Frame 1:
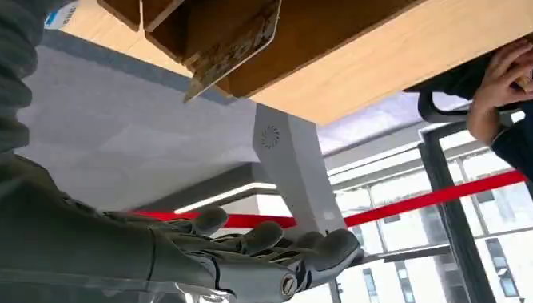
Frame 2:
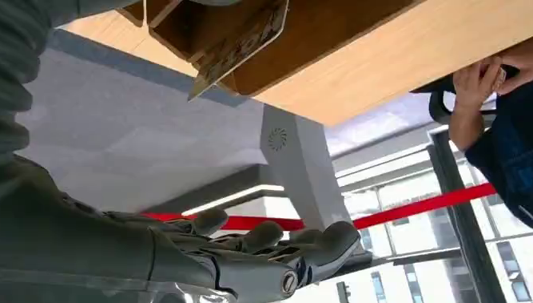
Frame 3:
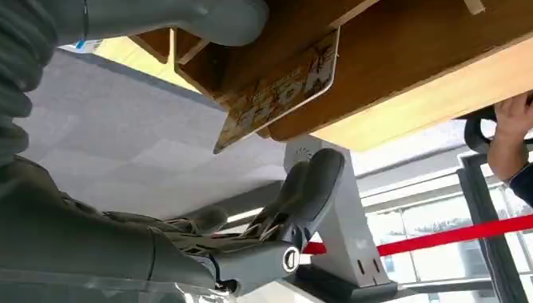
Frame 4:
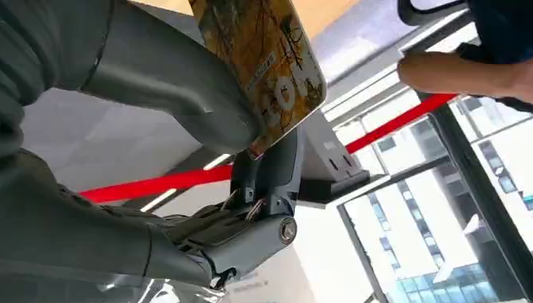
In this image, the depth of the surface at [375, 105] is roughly three hundred forty-five centimetres.
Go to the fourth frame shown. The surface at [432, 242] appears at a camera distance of three hundred twenty-six centimetres.
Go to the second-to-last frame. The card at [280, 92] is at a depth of thirteen centimetres.
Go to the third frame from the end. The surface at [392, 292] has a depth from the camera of three hundred thirty-two centimetres.
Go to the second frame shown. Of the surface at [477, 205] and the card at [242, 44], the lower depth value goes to the card at [242, 44].
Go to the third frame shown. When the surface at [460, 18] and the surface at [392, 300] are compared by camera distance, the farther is the surface at [392, 300].
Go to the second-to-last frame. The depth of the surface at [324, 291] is one hundred seven centimetres.
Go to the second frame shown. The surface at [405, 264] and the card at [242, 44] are three hundred fifty-nine centimetres apart.
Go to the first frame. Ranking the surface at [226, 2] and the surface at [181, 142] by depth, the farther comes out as the surface at [181, 142].
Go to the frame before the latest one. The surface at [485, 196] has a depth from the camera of three hundred two centimetres.
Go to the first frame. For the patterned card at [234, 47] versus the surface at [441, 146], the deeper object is the surface at [441, 146].
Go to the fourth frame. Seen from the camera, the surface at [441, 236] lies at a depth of three hundred twenty-four centimetres.
